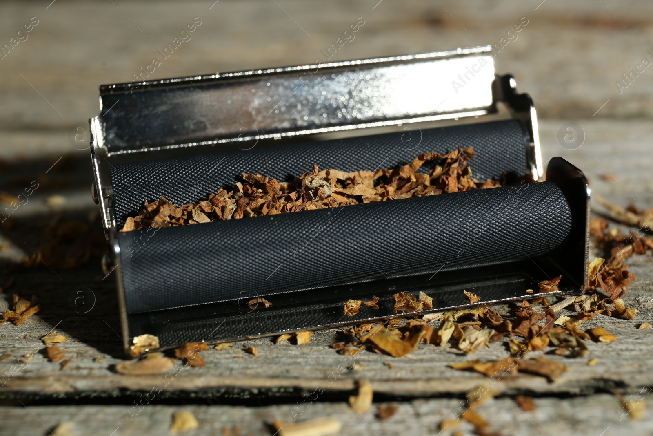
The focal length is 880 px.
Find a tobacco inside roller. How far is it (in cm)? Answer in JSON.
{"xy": [317, 191], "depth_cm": 14.5}
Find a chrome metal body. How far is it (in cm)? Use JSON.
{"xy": [297, 112], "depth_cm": 15.5}
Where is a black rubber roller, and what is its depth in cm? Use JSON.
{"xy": [340, 244], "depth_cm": 13.6}
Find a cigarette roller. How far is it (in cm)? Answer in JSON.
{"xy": [329, 238], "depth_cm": 13.6}
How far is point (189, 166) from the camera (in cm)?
14.8
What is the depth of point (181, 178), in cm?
14.7
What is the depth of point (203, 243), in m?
0.133
